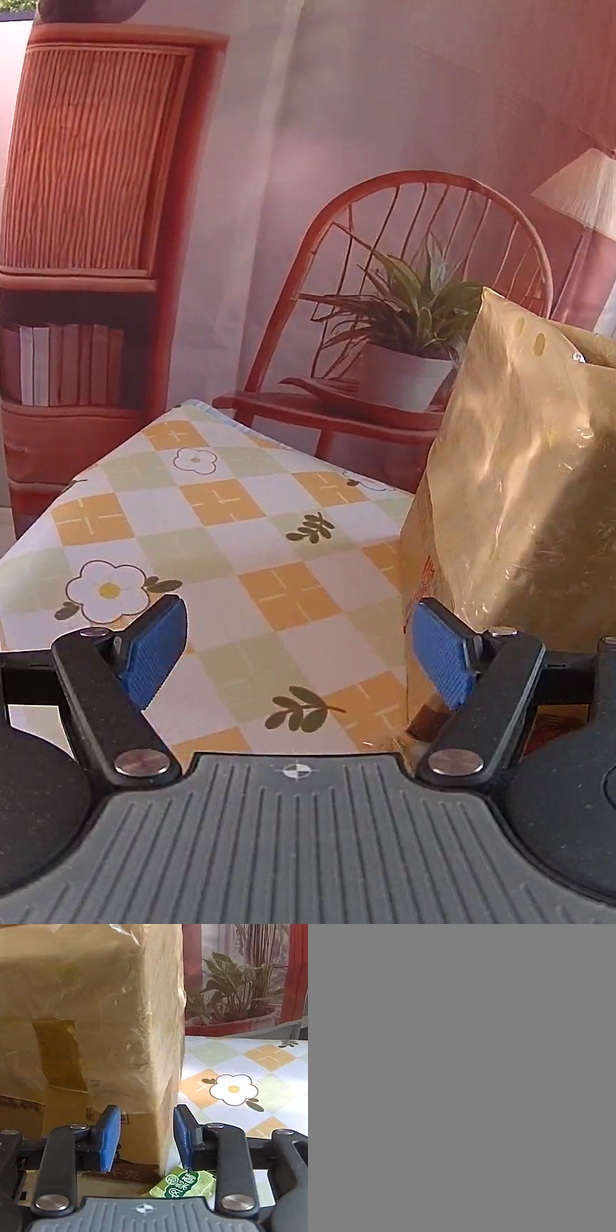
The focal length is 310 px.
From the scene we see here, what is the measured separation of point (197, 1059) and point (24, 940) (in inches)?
12.36

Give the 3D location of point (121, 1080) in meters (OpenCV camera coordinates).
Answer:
(-0.020, 0.002, 0.198)

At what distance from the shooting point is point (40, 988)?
0.162 meters

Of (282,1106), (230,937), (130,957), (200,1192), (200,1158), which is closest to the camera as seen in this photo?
(200,1158)

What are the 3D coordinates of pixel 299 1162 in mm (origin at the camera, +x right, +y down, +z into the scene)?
(38, 23, 74)

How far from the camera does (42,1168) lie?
0.240 ft

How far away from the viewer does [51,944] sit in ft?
0.469

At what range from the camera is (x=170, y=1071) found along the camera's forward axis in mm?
248

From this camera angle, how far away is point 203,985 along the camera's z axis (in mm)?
850

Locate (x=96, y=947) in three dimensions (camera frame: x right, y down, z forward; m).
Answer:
(-0.028, -0.063, 0.143)

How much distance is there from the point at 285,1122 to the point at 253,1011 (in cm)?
69.2

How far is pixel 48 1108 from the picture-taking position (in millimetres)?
209

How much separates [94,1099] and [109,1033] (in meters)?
0.056

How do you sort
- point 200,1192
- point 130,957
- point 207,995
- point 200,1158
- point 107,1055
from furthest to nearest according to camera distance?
1. point 207,995
2. point 200,1192
3. point 107,1055
4. point 130,957
5. point 200,1158

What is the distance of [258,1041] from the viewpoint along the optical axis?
1.489 ft

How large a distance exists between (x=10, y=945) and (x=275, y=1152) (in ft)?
0.509

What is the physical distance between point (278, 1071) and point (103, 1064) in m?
0.276

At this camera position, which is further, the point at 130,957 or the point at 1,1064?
the point at 1,1064

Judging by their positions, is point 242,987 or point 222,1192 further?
point 242,987

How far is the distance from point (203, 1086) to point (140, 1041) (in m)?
0.218

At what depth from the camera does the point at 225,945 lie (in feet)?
2.595

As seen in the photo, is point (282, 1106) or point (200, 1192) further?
point (282, 1106)

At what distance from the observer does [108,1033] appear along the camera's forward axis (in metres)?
0.177
